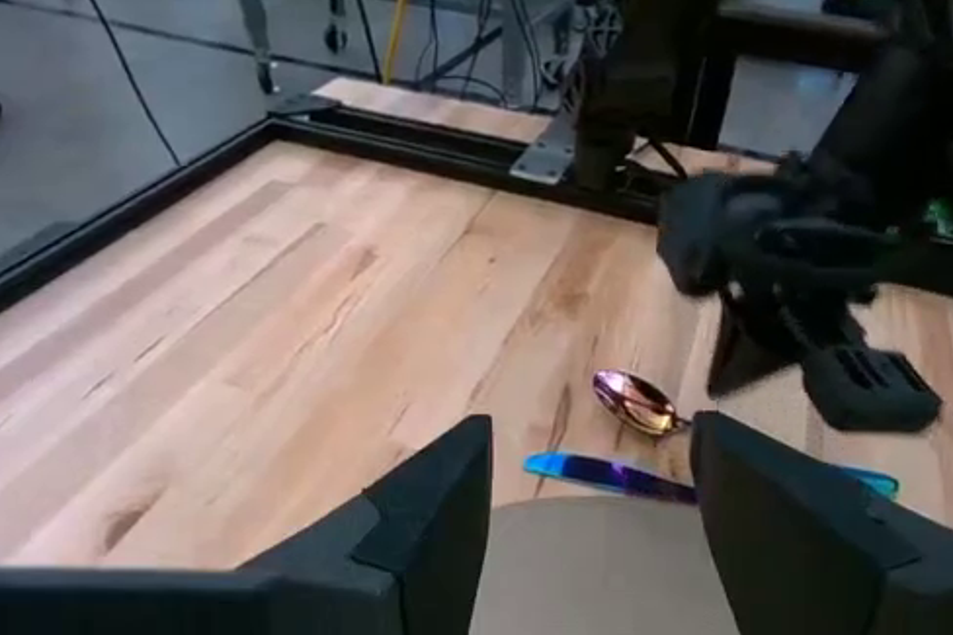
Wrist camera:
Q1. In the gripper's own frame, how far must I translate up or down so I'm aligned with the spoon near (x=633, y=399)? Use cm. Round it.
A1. Down by 13 cm

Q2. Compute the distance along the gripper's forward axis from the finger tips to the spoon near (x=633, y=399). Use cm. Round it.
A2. Approximately 29 cm

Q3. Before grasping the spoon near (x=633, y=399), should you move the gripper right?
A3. Yes

